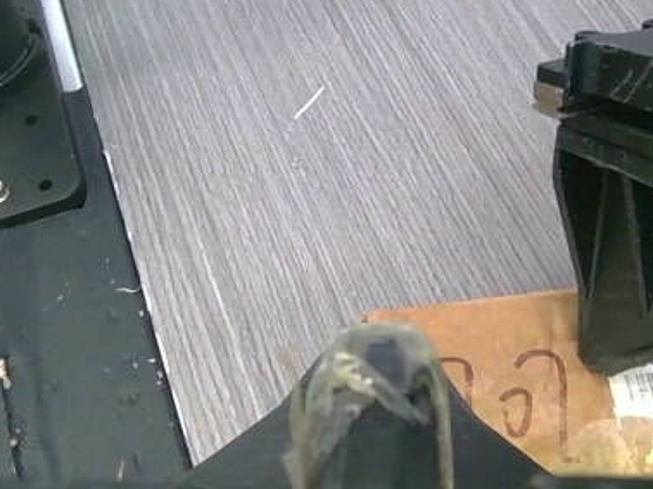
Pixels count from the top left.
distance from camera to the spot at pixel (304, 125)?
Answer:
336 millimeters.
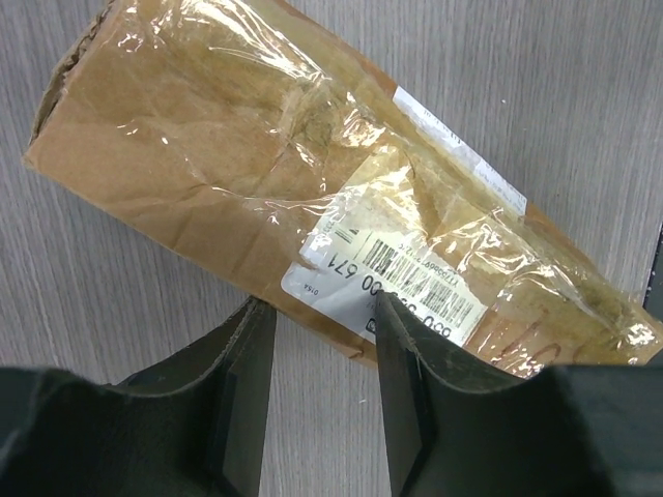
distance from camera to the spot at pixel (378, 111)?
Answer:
136 millimeters.
